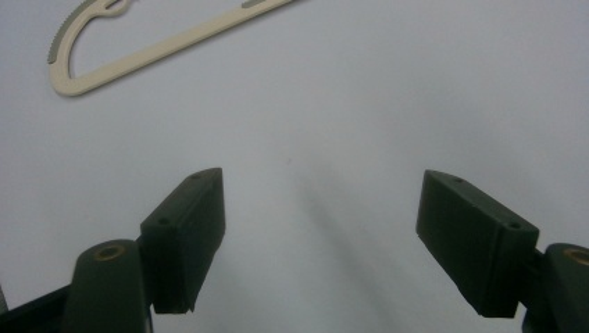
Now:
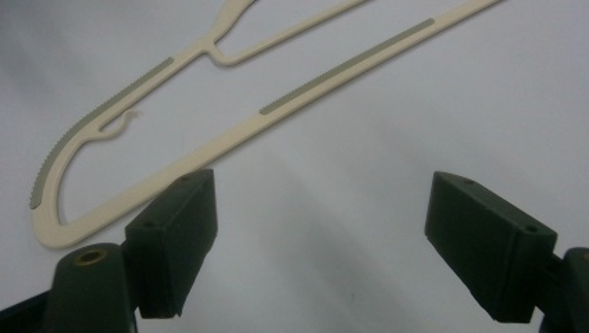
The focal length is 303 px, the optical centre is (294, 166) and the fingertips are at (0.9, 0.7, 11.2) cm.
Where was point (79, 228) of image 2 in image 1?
[85, 82]
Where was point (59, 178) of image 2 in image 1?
[71, 42]
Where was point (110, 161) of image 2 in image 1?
[113, 34]
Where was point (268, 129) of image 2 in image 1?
[247, 22]
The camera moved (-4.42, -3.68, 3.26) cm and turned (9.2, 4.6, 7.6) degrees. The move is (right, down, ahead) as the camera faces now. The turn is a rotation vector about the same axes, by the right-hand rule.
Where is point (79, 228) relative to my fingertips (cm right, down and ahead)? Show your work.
Same point in image 1: (85, 82)
Lens distortion: small
Without the rotation = (85, 82) rotated by (-9.2, -4.6, -7.6) degrees = (46, 160)
Shift in y = 160 - 228 = -68 px
Pixels from centre = 160 - 166 = -6 px
Depth = (focal length × move down - pixels from centre × move ahead) / shift = (303 × (-3.68) - (-6) × 3.26) / (-68) = (-1115.04 - (-19.56)) / (-68) = -1095.48 / (-68) = 16.1 cm
Right of the camera = (x - centre x) × depth / focal length = (79 - 294) × 16.1 / 303 = -11.4 cm
Down from the camera = (y - centre y) × depth / focal length = (228 - 166) × 16.1 / 303 = 3.3 cm
Offset = (right, down, depth) - fingertips = (-11.4, 3.3, 16.1) - (0.9, 0.7, 11.2) = (-12.3, 2.6, 4.9) cm
Is that point where the fingertips would close? no
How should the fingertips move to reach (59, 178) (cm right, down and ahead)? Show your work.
Same point in image 1: (71, 42)
Lens distortion: small
Without the rotation = (71, 42) rotated by (-9.2, -4.6, -7.6) degrees = (31, 122)
Shift in y = 122 - 178 = -56 px
Pixels from centre = 122 - 166 = -44 px
Depth = (focal length × move down - pixels from centre × move ahead) / shift = (303 × (-3.68) - (-44) × 3.26) / (-56) = (-1115.04 - (-143.44)) / (-56) = -971.6 / (-56) = 17.4 cm
Right of the camera = (x - centre x) × depth / focal length = (59 - 294) × 17.4 / 303 = -13.5 cm
Down from the camera = (y - centre y) × depth / focal length = (178 - 166) × 17.4 / 303 = 0.7 cm
Offset = (right, down, depth) - fingertips = (-13.5, 0.7, 17.4) - (0.9, 0.7, 11.2) = (-14.4, 0.0, 6.2) cm
Is that point where the fingertips would close? no
